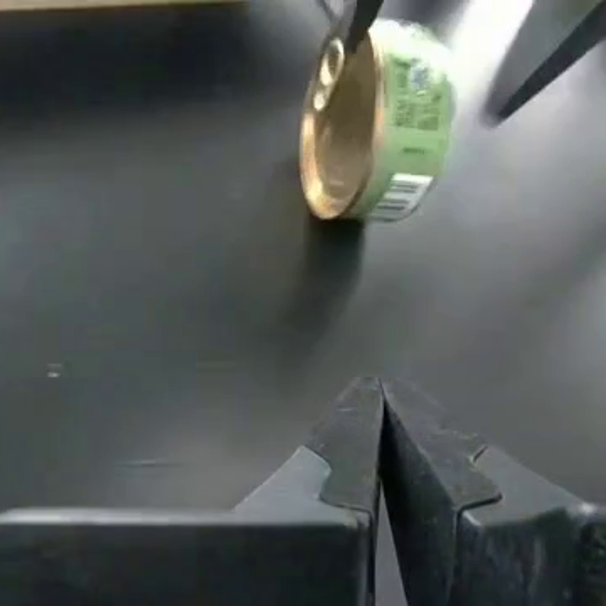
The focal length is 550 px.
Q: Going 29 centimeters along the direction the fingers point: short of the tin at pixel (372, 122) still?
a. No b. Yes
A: a.
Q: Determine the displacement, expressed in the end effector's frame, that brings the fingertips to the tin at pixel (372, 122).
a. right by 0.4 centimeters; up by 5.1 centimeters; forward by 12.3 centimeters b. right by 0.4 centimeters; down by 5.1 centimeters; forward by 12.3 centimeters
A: a.
